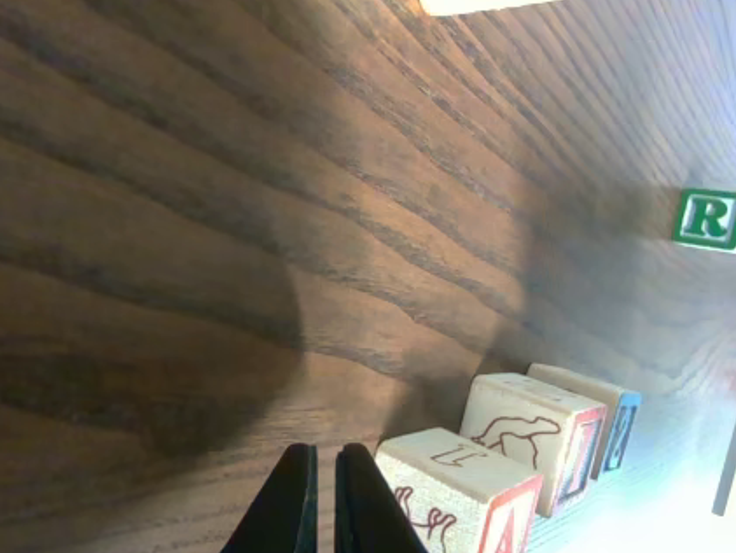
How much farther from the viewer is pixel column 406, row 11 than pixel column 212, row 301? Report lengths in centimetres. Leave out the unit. 2.2
